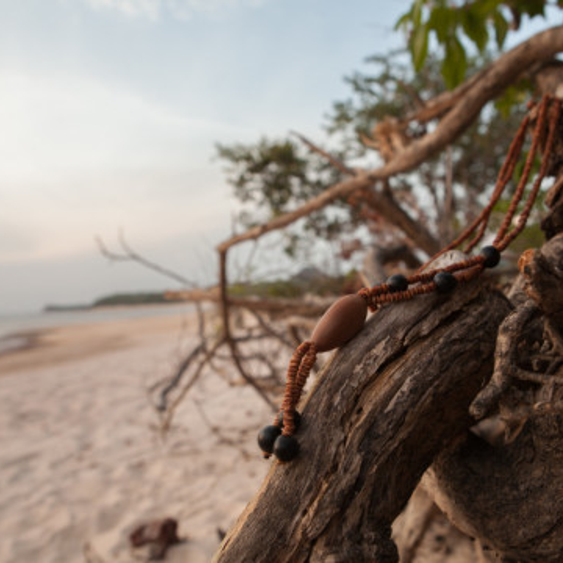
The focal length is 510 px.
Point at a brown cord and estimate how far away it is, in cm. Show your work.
Position in the image: (457, 268)
Edge pixels: (266, 455), (557, 121)
Span in pixels = sqrt((557 - 266)**2 + (455 - 121)**2) = 443 px
Actual span ~ 23.0 cm
Distance from the camera = focal length * actual span / span in pixels = 510 * 23.0 / 443 = 26.5 cm
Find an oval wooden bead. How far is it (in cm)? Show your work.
Position in the image: (340, 322)
Edge pixels: (316, 347), (363, 297)
Span in pixels = sqrt((363 - 316)**2 + (347 - 297)**2) = 69 px
Actual span ~ 3.5 cm
Distance from the camera = focal length * actual span / span in pixels = 510 * 3.5 / 69 = 25.9 cm
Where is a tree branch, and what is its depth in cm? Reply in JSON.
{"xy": [452, 119], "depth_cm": 48.4}
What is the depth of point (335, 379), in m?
0.252
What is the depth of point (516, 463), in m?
0.250
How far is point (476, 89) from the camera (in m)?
0.481
